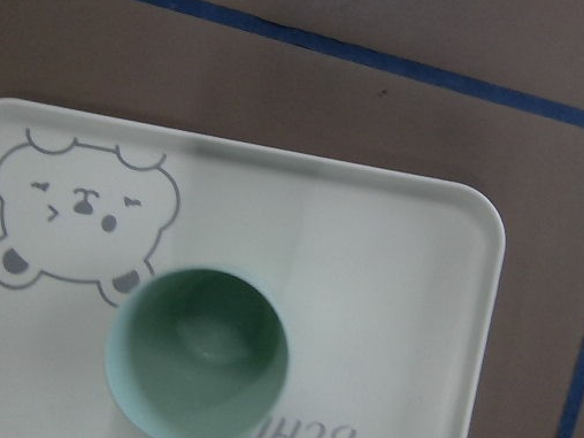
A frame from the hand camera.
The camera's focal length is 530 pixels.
Please tell me the depth of point (x=61, y=183) as seen from the camera. about 30.0 cm
How far do you reckon point (x=542, y=118) is from point (x=562, y=71)? about 3.0 cm
Check whether the distance from the camera to point (x=210, y=4) is below 10 cm. no
quick q: point (x=55, y=371) under 10 cm from the cam? no
I'm checking: point (x=547, y=132) further than 70 cm from the camera? no
What's the camera's distance to point (x=448, y=431)? about 30.6 cm
